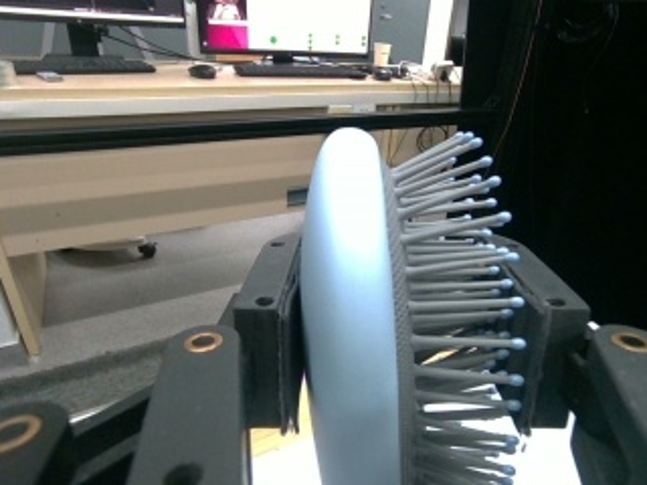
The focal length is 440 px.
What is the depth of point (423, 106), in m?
1.493
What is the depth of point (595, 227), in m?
1.318
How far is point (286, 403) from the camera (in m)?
0.078
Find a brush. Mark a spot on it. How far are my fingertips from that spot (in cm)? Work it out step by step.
Where the fingertips would meet: at (384, 271), depth ≈ 11.4 cm
Brush: at (429, 340), depth ≈ 8.1 cm
Ahead = object depth - fingertip depth = 8.1 - 11.4 = -3.3 cm
Right of the fingertips ≈ 0.6 cm
Down from the fingertips ≈ 1.1 cm
Total distance = √(ahead² + right² + down²) = √((-3.3)² + 0.6² + 1.1²) = 3.5 cm
